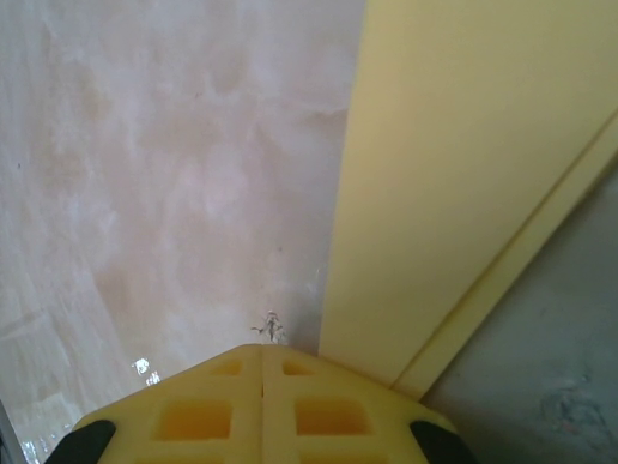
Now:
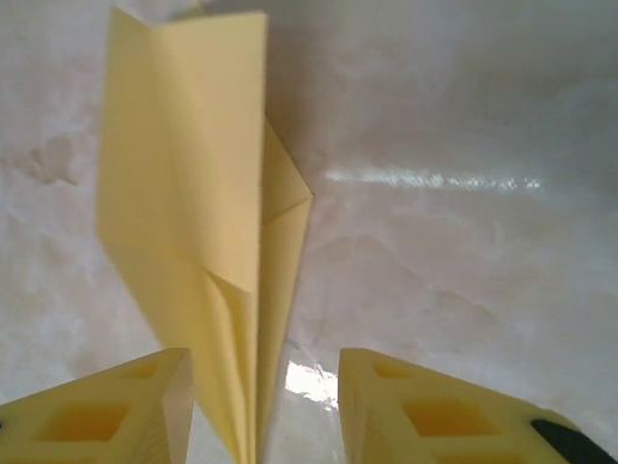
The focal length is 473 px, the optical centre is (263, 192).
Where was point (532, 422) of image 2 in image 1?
on the gripper
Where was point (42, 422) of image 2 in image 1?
on the gripper
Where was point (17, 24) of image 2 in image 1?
out of view
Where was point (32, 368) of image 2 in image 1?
[58, 264]
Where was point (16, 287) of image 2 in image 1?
[46, 141]
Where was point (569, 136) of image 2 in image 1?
out of view
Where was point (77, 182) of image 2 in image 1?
out of view
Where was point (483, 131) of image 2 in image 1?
out of view
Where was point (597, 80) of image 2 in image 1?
out of view
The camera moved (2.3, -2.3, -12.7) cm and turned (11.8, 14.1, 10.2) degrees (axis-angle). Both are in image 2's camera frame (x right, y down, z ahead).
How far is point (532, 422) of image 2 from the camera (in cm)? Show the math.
In image 1: it moves with the camera, so can't triangulate
Depth by eye ≈ 6.2 cm
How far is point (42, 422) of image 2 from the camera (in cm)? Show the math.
In image 1: it moves with the camera, so can't triangulate
Depth by eye ≈ 6.4 cm
